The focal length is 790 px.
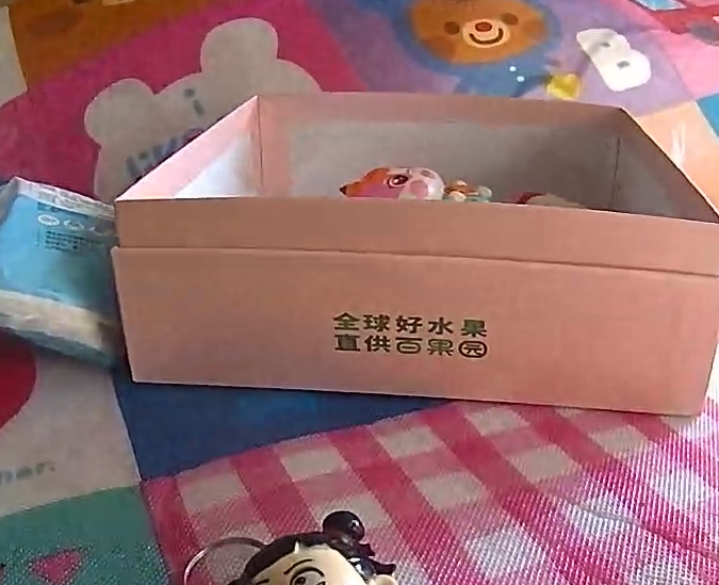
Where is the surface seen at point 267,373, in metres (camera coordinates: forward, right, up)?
(0.268, -0.031, -0.027)

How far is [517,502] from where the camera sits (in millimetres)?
212

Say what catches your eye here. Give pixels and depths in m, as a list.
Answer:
- pink box (420, 314): 0.252 m

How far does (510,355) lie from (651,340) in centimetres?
4.7

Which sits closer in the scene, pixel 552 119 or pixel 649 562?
pixel 649 562

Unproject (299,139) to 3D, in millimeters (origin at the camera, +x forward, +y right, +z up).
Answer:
(429, -32, 85)

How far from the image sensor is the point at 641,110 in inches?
18.82

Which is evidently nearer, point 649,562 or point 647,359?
point 649,562

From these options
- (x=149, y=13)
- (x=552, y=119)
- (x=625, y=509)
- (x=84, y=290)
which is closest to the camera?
(x=625, y=509)

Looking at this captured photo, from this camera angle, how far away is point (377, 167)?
39.4cm

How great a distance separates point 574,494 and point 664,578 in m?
0.039

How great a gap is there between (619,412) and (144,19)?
1.406 ft

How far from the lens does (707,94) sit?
485 mm

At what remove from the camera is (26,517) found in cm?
21.1

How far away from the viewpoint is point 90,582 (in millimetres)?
187

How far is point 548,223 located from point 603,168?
196mm

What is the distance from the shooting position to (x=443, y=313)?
0.251 m

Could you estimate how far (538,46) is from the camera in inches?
19.41
